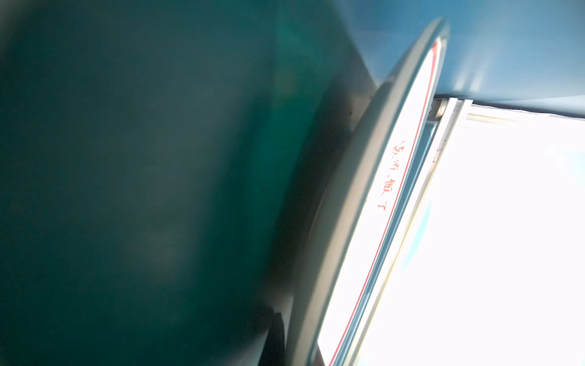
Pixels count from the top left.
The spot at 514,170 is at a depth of 0.316 m.
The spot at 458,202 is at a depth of 0.360 m.
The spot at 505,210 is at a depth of 0.332 m.
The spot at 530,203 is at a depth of 0.316 m.
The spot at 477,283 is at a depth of 0.371 m.
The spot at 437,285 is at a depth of 0.405 m.
